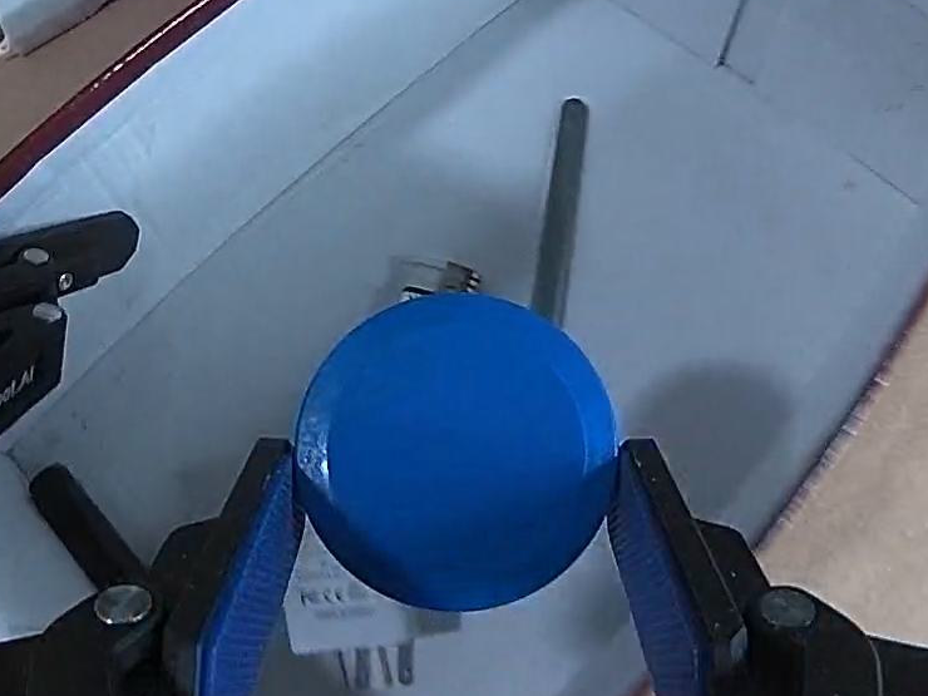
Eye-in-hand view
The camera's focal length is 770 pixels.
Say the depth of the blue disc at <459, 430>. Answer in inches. The depth is 4.4 inches.
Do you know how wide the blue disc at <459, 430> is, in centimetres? I'd put it at 4.8 centimetres.
